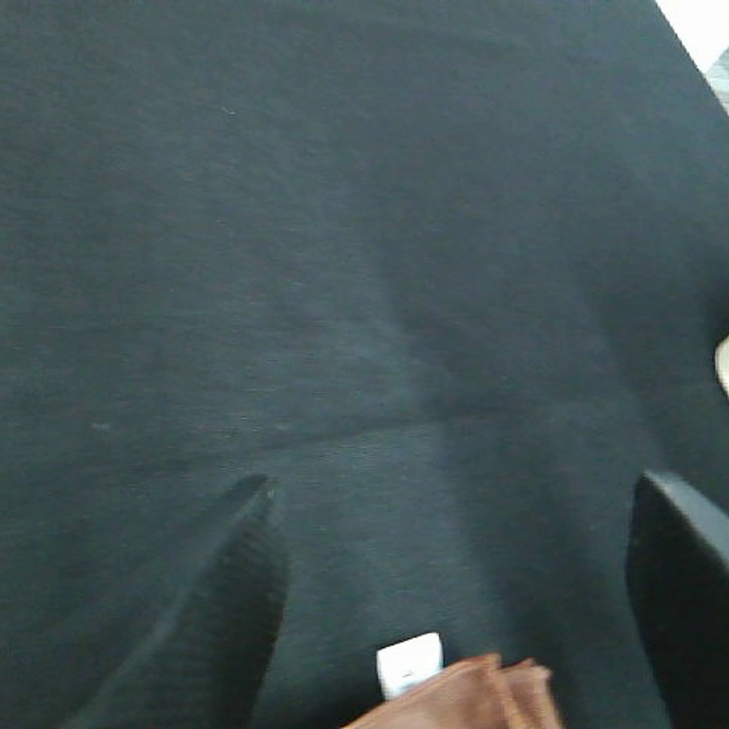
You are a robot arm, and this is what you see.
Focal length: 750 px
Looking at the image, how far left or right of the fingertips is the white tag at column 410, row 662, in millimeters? Left 18 mm.
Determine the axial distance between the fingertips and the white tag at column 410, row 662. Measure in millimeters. 155 mm.
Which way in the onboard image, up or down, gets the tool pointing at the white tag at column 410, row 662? Down.
